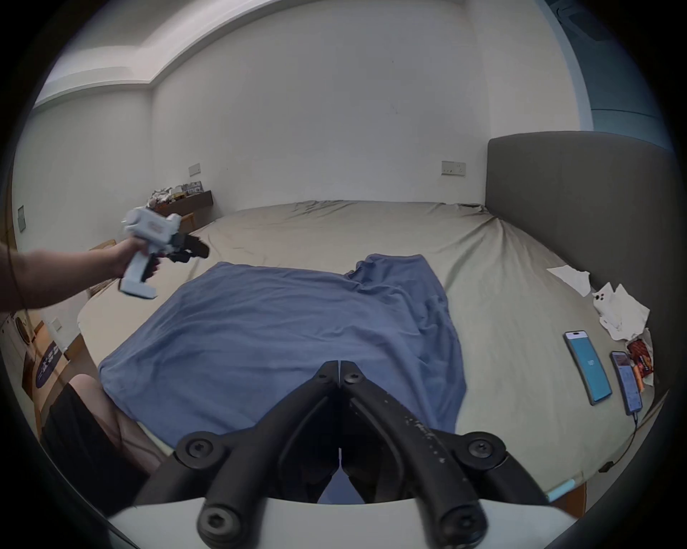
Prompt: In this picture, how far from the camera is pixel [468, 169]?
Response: 1.098 m

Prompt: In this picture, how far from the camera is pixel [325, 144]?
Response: 1.214 m

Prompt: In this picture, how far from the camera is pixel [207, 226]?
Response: 1.193 m

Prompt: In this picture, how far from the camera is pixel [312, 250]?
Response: 0.631 m

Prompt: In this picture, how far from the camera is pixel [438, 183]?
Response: 1.201 m

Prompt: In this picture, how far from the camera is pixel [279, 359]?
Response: 0.281 m

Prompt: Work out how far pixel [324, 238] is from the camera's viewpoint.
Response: 0.727 m

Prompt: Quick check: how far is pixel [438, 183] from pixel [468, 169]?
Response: 0.256 m

